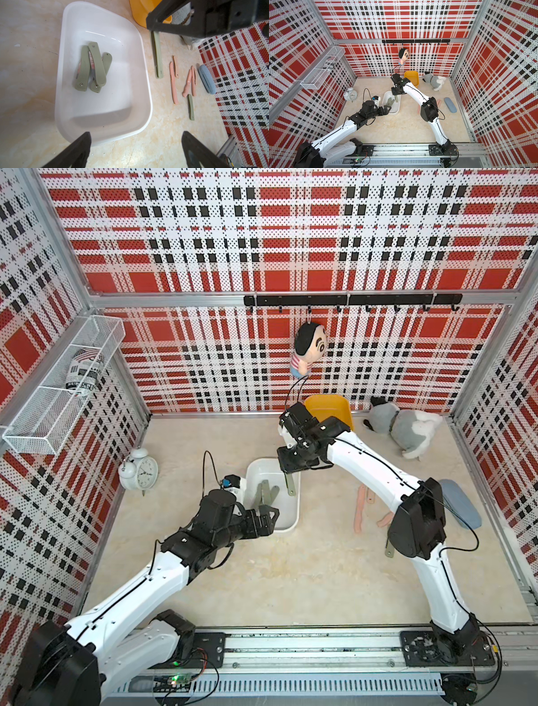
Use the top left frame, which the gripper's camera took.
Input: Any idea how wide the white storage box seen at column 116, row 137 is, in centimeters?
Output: 16.3 centimeters
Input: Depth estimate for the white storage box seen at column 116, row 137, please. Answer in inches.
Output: 6.0 inches
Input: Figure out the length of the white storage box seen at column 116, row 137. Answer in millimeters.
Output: 250 millimeters
